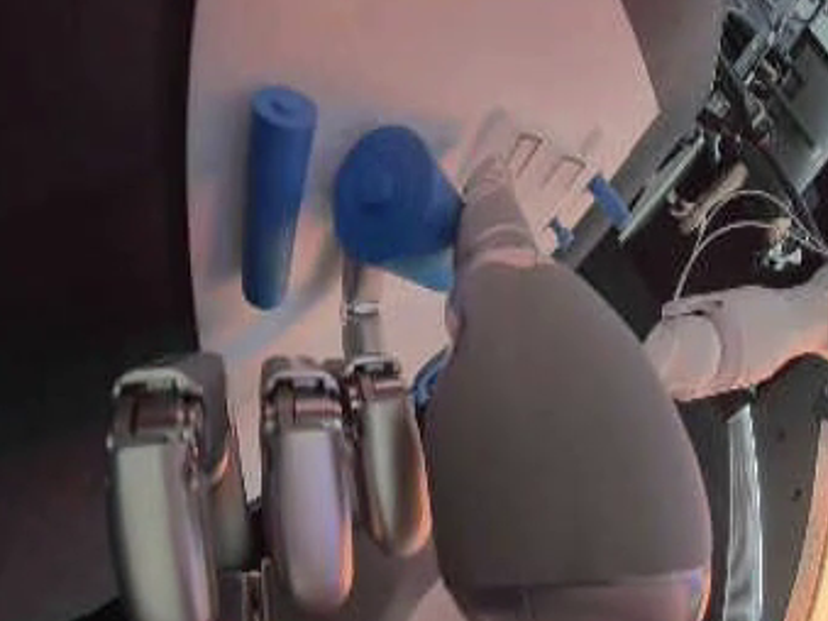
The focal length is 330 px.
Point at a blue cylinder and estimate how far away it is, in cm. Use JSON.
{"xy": [279, 189], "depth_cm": 6.5}
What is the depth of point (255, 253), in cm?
7.5
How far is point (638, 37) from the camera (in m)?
0.143
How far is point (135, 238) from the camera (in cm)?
6.4
